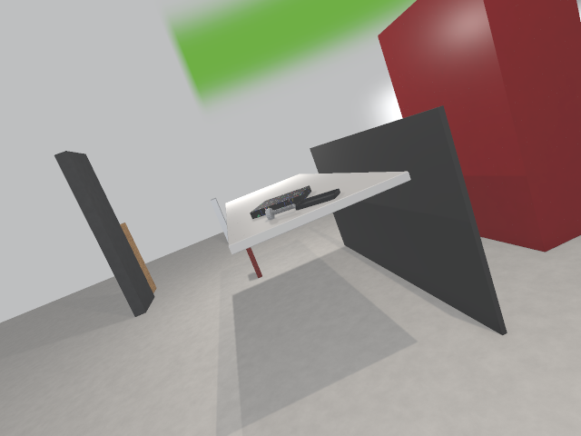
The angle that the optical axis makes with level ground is 10°.
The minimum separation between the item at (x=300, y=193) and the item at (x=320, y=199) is 1.1 inches.
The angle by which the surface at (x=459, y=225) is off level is 90°.
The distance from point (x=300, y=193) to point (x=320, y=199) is 8.6 inches.
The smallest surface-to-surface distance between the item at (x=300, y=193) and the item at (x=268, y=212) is 4.3 inches.
